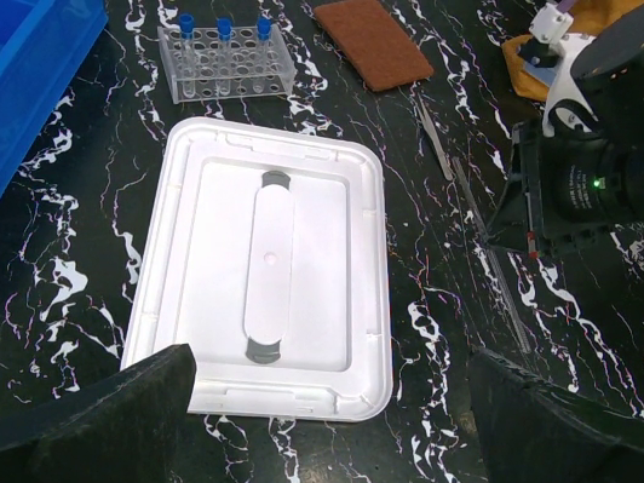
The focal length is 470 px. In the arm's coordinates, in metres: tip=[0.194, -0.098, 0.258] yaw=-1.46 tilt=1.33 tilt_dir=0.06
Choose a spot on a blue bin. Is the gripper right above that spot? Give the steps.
Blue bin: at (15, 53)
Where the gripper would land: (260, 459)
Error right in the image ≈ -0.228 m
Error up in the image ≈ 0.291 m
Image right, in the arm's axes = (cos(yaw), sin(yaw)) = (cos(-1.46), sin(-1.46)) = (0.111, -0.994)
Image up, in the arm's axes = (-sin(yaw), cos(yaw)) = (0.994, 0.111)
Move = error right × image right + error up × image up = -0.228 × (0.111, -0.994) + 0.291 × (0.994, 0.111) = (0.264, 0.259) m
Goal = tip + move = (0.194, -0.098) + (0.264, 0.259) = (0.458, 0.161) m
Distance to move = √(0.264² + 0.259²) = 0.370 m
Lined up (within 0.02 m)? 0.370 ≥ 0.02, so no
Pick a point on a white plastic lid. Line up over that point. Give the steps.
White plastic lid: at (265, 272)
Where the gripper would land: (260, 459)
Error right in the image ≈ -0.008 m
Error up in the image ≈ 0.162 m
Image right, in the arm's axes = (cos(yaw), sin(yaw)) = (cos(-1.46), sin(-1.46)) = (0.111, -0.994)
Image up, in the arm's axes = (-sin(yaw), cos(yaw)) = (0.994, 0.111)
Move = error right × image right + error up × image up = -0.008 × (0.111, -0.994) + 0.162 × (0.994, 0.111) = (0.160, 0.026) m
Goal = tip + move = (0.194, -0.098) + (0.160, 0.026) = (0.354, -0.072) m
Distance to move = √(0.160² + 0.026²) = 0.162 m
Already lined up (within 0.02 m)? 0.162 ≥ 0.02, so no
